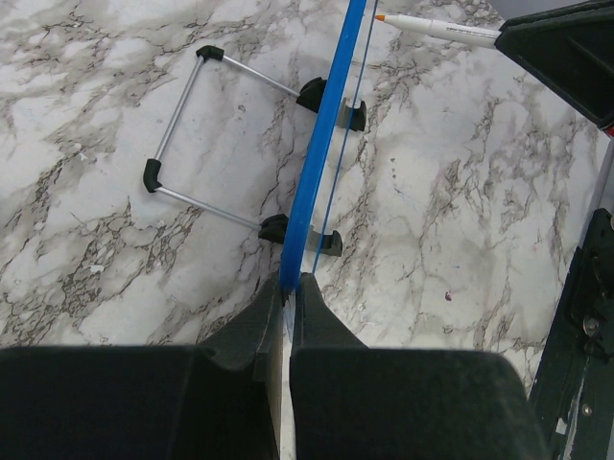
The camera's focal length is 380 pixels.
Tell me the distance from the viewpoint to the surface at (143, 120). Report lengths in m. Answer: I'd estimate 0.305 m.
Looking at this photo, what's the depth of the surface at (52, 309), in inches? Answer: About 9.7 in from the camera.
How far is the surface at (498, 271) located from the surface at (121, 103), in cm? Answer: The distance is about 41.3 cm.
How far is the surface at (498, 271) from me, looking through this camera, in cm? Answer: It's roughly 42.4 cm from the lens.
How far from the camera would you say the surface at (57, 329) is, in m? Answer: The camera is 0.245 m from the surface at (57, 329).
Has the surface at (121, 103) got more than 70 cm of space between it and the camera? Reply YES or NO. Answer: NO
